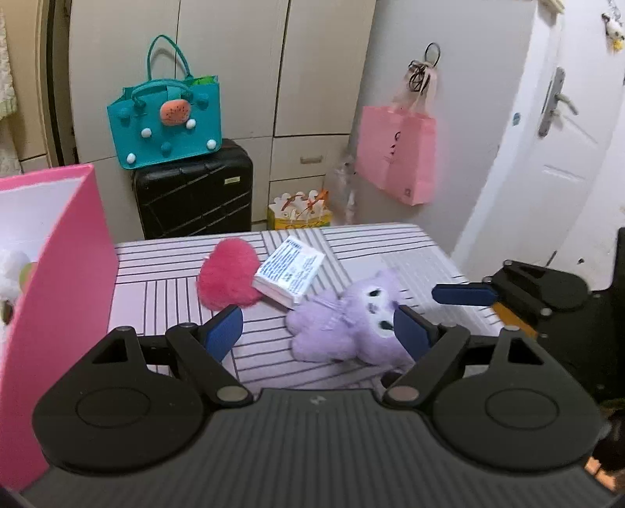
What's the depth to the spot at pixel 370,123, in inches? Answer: 36.0 in.
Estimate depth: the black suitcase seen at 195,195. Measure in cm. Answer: 75.3 cm.
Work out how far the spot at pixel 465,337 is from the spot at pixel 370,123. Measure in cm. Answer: 94.0 cm.
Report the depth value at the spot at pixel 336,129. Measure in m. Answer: 1.121 m.
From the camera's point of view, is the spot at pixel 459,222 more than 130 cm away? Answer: No.
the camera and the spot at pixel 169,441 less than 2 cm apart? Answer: No.
